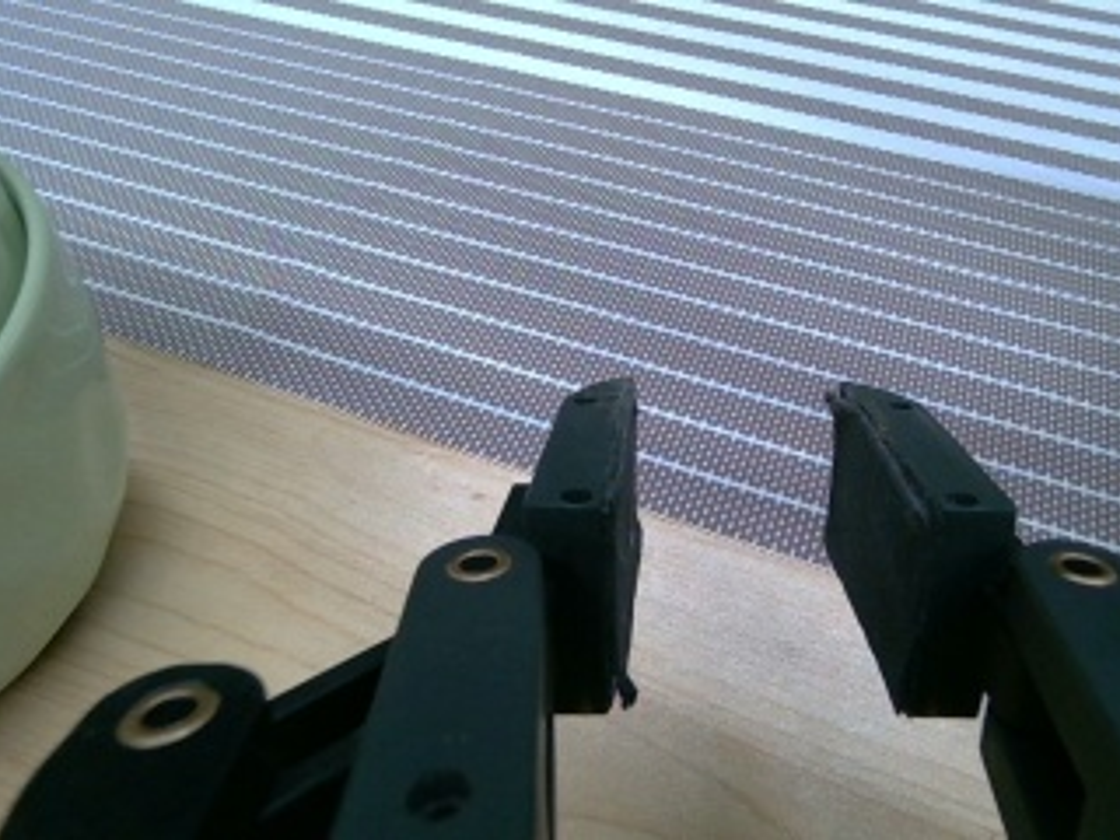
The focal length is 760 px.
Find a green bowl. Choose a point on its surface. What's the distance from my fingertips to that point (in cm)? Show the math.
Where the fingertips would meet: pixel (733, 464), depth ≈ 11.2 cm
Green bowl: pixel (29, 428), depth ≈ 10.7 cm
Forward = object depth − fingertip depth = 10.7 − 11.2 = -0.5 cm
Right of the fingertips ≈ -10.0 cm
Down from the fingertips ≈ -0.5 cm
Distance = √(forward² + right² + down²) = √((-0.5)² + (-10.0)² + (-0.5)²) = 10.0 cm
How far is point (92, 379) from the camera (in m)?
0.12
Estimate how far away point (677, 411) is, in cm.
17.8
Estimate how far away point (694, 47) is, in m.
0.28
